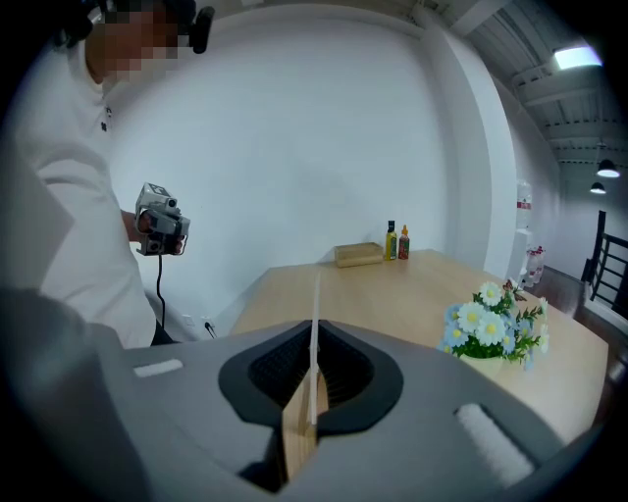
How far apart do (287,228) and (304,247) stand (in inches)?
5.20

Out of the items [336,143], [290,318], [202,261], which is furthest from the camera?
[202,261]

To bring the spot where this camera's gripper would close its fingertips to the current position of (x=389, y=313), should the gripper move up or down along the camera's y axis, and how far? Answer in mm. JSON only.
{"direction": "down", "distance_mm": 123}

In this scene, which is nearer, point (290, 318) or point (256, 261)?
point (290, 318)

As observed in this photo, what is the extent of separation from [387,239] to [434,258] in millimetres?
294

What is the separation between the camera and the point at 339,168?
2.298 ft

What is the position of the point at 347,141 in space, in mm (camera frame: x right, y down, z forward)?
(168, -567, 668)

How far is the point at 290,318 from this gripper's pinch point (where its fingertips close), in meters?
0.327

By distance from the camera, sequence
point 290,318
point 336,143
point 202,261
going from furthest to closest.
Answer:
point 202,261 > point 336,143 > point 290,318

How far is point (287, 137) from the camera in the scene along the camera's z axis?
2.118 feet

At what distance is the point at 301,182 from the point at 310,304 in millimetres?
574

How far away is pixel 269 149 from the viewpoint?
2.147 feet

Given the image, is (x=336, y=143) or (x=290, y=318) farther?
(x=336, y=143)

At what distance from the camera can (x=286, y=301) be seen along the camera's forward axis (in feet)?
1.569

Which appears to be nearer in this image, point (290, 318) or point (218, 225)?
point (290, 318)

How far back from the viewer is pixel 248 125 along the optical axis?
24.09 inches

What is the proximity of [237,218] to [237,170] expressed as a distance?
25.5 centimetres

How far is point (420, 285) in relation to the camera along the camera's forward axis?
46.5cm

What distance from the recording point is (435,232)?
81.9cm

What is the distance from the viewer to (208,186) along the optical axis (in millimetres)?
672

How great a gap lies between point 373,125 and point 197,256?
4.162 feet

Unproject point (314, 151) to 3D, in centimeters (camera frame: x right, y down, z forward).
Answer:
(-0.7, -49.9, 67.2)

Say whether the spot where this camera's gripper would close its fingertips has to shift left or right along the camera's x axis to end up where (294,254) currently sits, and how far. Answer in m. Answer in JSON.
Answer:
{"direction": "left", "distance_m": 0.106}

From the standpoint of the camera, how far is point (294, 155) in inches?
26.44

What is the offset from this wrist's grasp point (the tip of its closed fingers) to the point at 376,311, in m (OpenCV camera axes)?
(0.178, 0.122, 0.278)

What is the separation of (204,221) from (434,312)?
108.2 centimetres

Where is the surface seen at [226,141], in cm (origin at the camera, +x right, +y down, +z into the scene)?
(-48.3, -58.4, 62.2)
